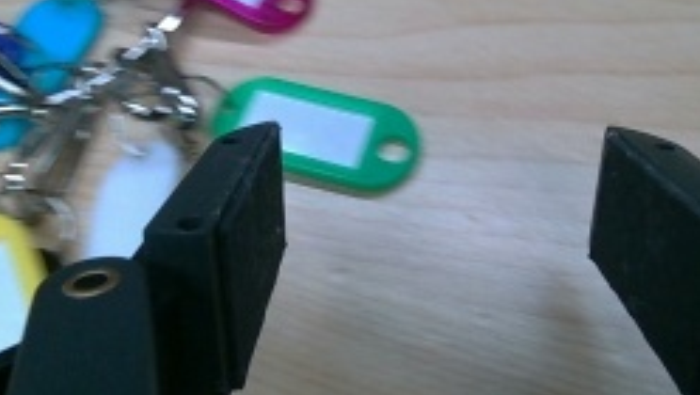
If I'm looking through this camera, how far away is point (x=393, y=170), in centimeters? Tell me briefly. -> The depth at point (x=393, y=170) is 13.2 centimetres.
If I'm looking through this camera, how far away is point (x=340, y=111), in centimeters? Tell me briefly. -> The depth at point (x=340, y=111) is 13.9 centimetres.
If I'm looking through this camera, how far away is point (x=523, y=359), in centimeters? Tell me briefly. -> The depth at point (x=523, y=359) is 11.6 centimetres.
